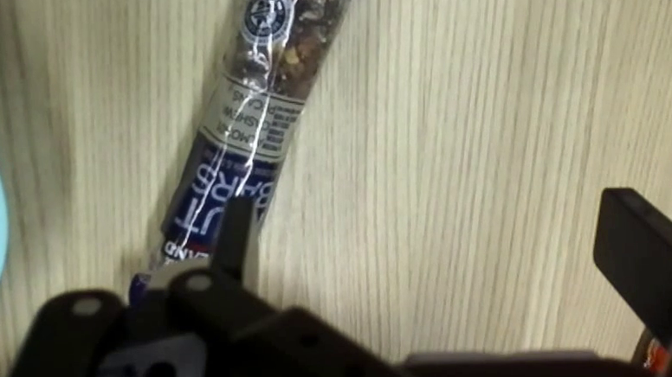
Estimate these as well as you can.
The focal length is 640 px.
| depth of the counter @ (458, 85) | 26 centimeters |
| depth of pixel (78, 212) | 23 centimeters |
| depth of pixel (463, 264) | 29 centimeters |
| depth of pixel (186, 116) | 23 centimeters |
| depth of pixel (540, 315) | 32 centimeters |
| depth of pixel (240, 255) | 13 centimeters |
